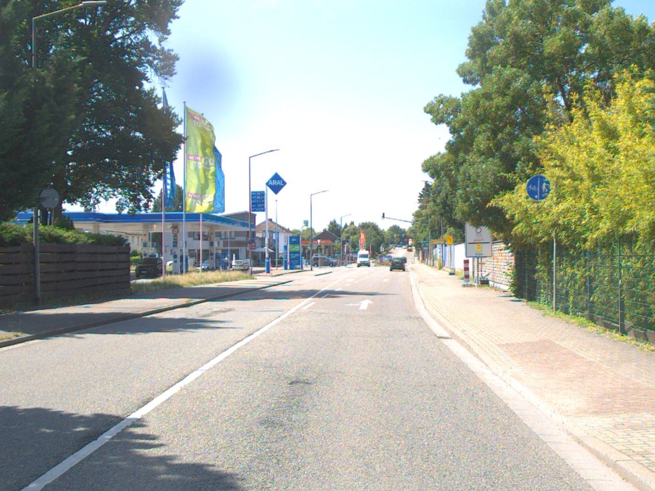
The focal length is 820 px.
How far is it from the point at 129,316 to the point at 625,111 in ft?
42.5

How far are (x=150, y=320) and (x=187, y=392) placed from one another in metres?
12.0

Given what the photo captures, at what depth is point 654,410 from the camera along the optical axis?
796 centimetres

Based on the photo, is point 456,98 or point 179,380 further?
point 456,98

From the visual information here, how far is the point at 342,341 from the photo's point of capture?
15171 mm

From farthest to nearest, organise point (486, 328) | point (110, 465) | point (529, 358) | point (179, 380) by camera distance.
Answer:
1. point (486, 328)
2. point (529, 358)
3. point (179, 380)
4. point (110, 465)

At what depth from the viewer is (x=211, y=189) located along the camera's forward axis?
48390 mm

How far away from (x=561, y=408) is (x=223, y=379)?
428 cm

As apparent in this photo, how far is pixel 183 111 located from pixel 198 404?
40755mm

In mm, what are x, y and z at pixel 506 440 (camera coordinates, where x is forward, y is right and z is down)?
(7039, 1554, 1605)

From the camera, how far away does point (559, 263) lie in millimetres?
21226

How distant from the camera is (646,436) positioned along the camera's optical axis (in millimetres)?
6853

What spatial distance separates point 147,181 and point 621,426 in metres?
34.9

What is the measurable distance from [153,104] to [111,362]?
24570mm

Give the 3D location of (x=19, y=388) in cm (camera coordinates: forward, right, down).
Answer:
(1006, -375, 166)

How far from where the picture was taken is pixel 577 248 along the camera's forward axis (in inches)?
746

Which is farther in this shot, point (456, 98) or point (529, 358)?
point (456, 98)

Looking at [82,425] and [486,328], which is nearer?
[82,425]

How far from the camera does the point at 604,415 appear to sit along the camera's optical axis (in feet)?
26.2

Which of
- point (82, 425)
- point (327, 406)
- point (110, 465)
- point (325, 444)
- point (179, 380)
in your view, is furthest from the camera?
point (179, 380)

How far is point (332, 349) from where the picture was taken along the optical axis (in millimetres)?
13911

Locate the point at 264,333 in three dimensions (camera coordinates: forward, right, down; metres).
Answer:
(16.84, -1.29, 1.72)

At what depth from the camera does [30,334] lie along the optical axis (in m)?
16.2
